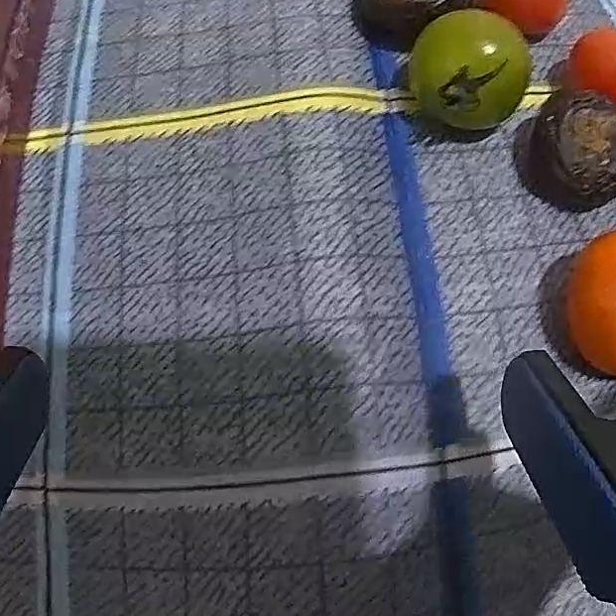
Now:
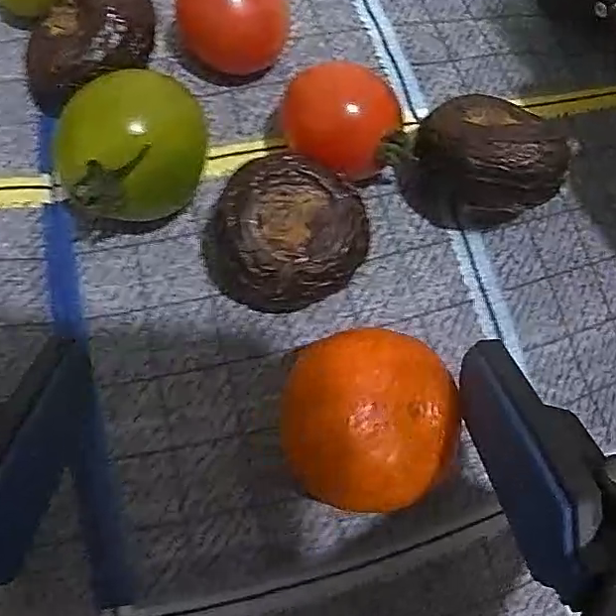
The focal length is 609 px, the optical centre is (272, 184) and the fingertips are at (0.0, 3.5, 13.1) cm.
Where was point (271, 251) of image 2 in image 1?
[583, 154]
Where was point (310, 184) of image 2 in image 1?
[607, 110]
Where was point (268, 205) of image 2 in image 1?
[578, 122]
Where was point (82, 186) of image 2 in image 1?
[450, 88]
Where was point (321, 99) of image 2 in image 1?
[605, 53]
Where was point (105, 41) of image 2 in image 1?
out of view
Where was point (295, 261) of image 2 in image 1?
[600, 163]
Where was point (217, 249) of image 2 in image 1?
[531, 156]
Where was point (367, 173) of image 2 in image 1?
out of view
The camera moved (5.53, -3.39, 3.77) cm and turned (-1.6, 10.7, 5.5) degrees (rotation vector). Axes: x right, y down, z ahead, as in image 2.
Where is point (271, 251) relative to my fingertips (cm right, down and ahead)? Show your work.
In image 1: (583, 154)
Lens distortion: too large to triangulate
Depth by eye ≈ 12.9 cm
Right of the camera = (x − centre x) × depth ÷ focal length = (271 − 272) × 12.9 ÷ 609 = 0.0 cm
Down from the camera = (y − centre y) × depth ÷ focal length = (251 − 184) × 12.9 ÷ 609 = 1.4 cm
From the fingertips = (right, down, depth) − fingertips = (0.0, 1.4, 12.9) − (0.0, 3.5, 13.1) = (0.0, -2.1, -0.2) cm
Would closing now pinch that exact spot? no
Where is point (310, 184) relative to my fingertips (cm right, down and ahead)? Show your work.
In image 1: (607, 110)
Lens distortion: too large to triangulate
Depth by eye ≈ 13.4 cm
Right of the camera = (x − centre x) × depth ÷ focal length = (310 − 272) × 13.4 ÷ 609 = 0.8 cm
Down from the camera = (y − centre y) × depth ÷ focal length = (184 − 184) × 13.4 ÷ 609 = 0.0 cm
From the fingertips = (right, down, depth) − fingertips = (0.8, 0.0, 13.4) − (0.0, 3.5, 13.1) = (0.8, -3.5, 0.3) cm
Would closing now pinch that exact spot? no
